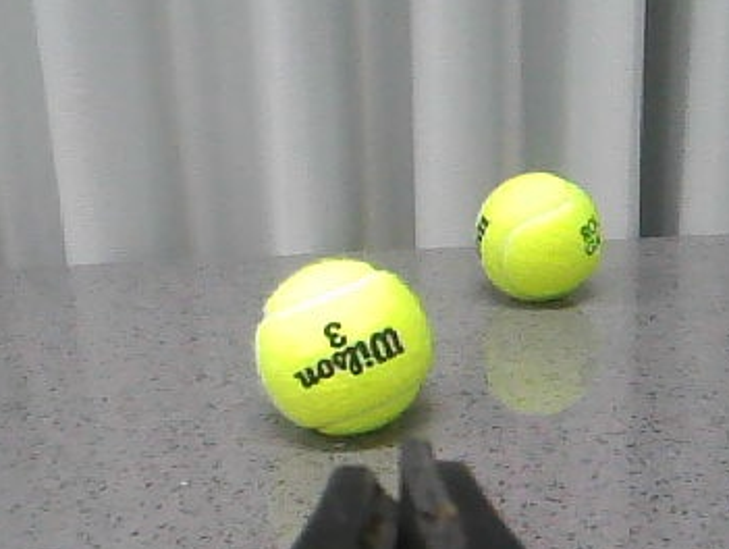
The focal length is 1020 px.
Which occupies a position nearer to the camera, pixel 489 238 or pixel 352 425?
pixel 352 425

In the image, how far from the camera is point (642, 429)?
15.17 inches

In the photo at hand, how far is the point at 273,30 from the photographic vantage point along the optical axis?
2.059 feet

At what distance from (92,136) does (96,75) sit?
1.48 inches

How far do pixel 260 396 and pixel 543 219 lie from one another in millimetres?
175

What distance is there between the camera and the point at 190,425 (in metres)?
0.42

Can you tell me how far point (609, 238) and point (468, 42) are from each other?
0.16m

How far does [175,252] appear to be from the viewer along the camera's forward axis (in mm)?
697

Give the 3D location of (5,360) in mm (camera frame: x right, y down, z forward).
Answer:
(-175, 42, 504)

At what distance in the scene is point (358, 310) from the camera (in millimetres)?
371

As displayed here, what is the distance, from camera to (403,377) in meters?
0.38

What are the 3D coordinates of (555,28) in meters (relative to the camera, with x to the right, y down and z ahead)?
(0.122, -0.157, 0.652)

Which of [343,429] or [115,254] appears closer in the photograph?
[343,429]

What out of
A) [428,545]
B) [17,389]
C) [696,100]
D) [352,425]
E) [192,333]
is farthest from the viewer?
[696,100]

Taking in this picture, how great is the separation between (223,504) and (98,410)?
109 mm

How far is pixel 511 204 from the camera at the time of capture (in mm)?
527

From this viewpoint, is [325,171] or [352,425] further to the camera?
[325,171]

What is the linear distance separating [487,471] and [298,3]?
0.36m

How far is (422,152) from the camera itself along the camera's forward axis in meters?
0.66

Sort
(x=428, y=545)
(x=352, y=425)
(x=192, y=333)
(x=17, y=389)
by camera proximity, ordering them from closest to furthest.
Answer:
1. (x=428, y=545)
2. (x=352, y=425)
3. (x=17, y=389)
4. (x=192, y=333)

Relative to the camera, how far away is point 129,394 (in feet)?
1.48

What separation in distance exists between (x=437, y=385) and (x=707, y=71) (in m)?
0.33

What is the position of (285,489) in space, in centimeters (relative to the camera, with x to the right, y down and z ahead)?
(-2.8, 7.6, 35.7)
